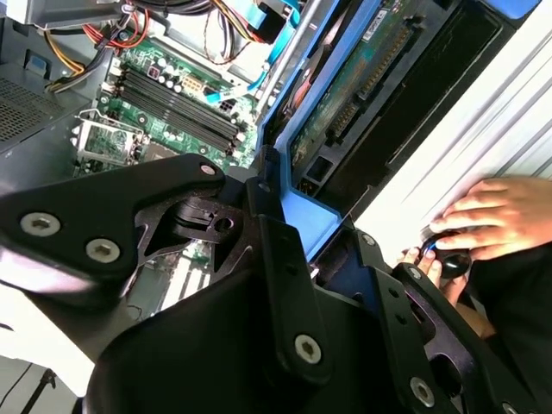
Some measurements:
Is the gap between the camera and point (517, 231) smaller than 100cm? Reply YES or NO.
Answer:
YES
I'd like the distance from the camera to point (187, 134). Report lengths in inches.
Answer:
15in
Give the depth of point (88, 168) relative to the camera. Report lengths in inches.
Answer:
16in
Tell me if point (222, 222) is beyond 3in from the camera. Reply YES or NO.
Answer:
YES
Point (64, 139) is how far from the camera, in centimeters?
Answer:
36cm
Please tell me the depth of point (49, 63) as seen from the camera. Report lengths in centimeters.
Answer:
36cm
